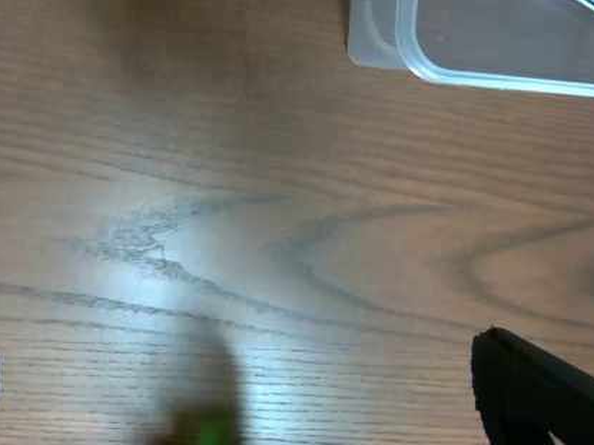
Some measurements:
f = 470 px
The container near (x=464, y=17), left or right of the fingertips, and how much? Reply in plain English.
Should be 12.3 centimeters to the right.
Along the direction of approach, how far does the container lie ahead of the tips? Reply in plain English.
About 20.9 centimeters, forward only.
